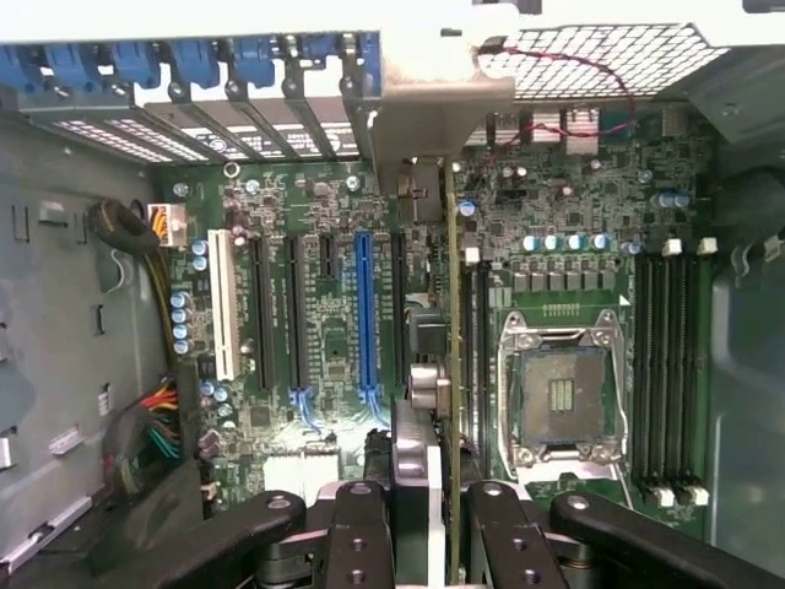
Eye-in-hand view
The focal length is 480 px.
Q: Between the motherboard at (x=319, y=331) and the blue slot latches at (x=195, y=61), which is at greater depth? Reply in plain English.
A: Comparing the blue slot latches at (x=195, y=61) and the motherboard at (x=319, y=331), the more distant object is the motherboard.
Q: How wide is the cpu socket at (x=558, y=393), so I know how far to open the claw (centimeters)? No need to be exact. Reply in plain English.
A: To fit around the cpu socket at (x=558, y=393), the fingers should spread 7 cm.
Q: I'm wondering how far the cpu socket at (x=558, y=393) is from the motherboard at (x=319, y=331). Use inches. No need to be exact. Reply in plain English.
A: The distance separating the motherboard at (x=319, y=331) and the cpu socket at (x=558, y=393) is roughly 6 in.
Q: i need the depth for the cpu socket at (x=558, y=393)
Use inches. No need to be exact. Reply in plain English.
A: Looking through the camera, the cpu socket at (x=558, y=393) is about 11 in away.
